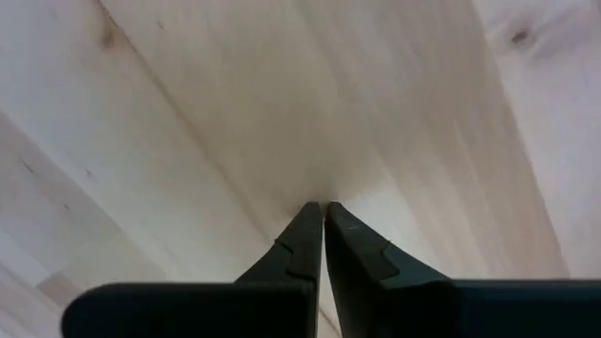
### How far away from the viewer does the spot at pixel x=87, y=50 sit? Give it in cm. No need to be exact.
About 9 centimeters.

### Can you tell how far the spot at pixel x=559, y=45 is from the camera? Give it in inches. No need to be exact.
About 4 inches.

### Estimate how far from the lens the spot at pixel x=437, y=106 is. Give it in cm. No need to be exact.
About 10 centimeters.

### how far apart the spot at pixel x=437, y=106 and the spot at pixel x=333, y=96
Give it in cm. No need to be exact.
About 3 centimeters.

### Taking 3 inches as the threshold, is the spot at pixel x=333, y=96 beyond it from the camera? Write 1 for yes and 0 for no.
1

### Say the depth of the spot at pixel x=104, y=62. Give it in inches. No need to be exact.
About 3 inches.

